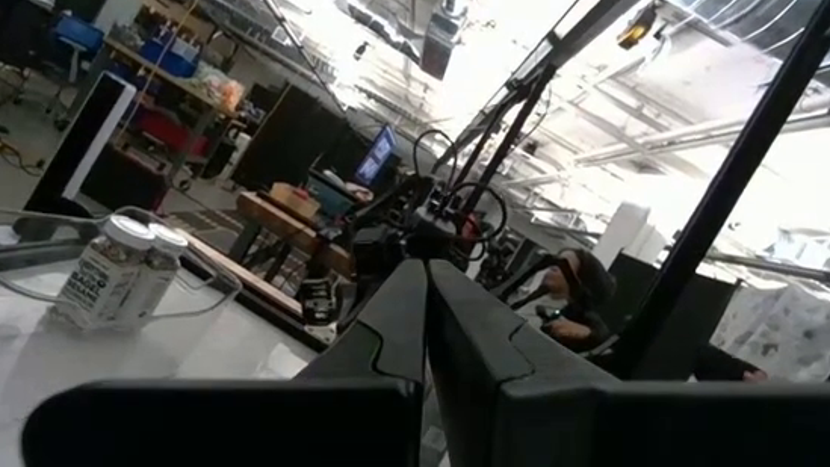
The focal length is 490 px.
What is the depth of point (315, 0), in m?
4.70
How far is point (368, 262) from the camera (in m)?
0.58
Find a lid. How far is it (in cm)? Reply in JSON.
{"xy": [124, 230], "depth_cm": 47.4}
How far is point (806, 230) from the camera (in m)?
3.70
